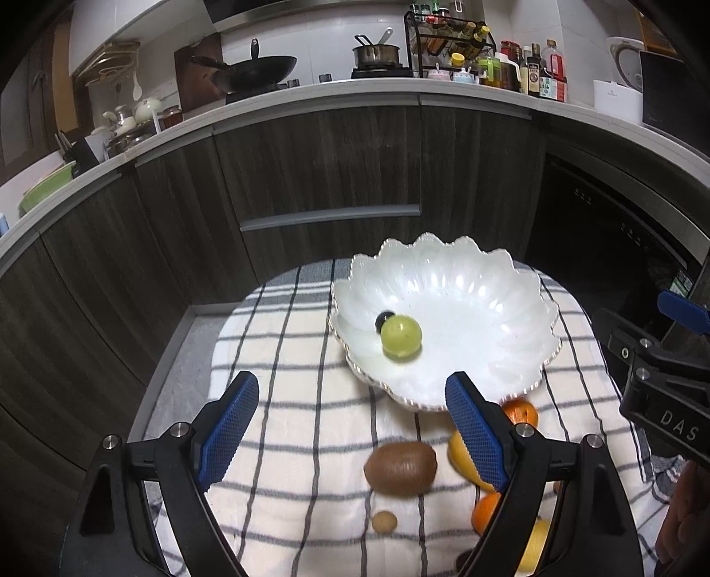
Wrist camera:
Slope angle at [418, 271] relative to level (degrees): 48°
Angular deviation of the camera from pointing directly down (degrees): 51°
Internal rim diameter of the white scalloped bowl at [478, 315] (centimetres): 26.7 cm
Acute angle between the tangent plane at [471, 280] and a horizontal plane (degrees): 45°
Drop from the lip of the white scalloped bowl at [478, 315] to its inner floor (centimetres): 6.1 cm
